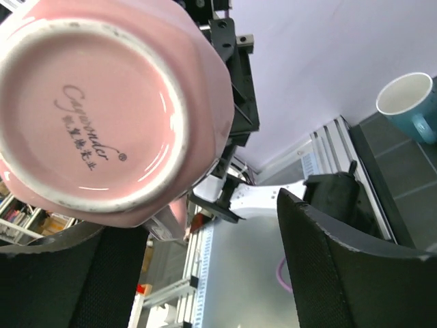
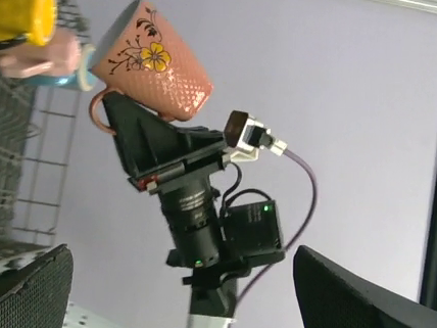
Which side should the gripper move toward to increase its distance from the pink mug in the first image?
right
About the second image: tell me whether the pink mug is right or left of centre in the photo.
left
